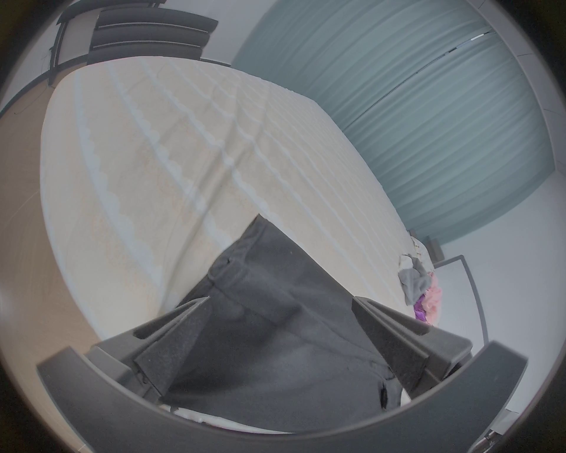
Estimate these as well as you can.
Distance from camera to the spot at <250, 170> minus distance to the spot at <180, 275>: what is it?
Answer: The depth of the spot at <250, 170> exceeds that of the spot at <180, 275> by 108 millimeters.
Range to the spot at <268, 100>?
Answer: From the look of it, the spot at <268, 100> is 410 millimeters from the camera.
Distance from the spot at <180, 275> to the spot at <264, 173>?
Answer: The distance from the spot at <264, 173> to the spot at <180, 275> is 189 millimeters.
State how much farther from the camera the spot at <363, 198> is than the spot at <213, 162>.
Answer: How much farther the spot at <363, 198> is than the spot at <213, 162> from the camera: 353 millimeters.
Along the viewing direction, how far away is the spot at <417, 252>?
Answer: The camera sees the spot at <417, 252> at a depth of 1071 millimeters.
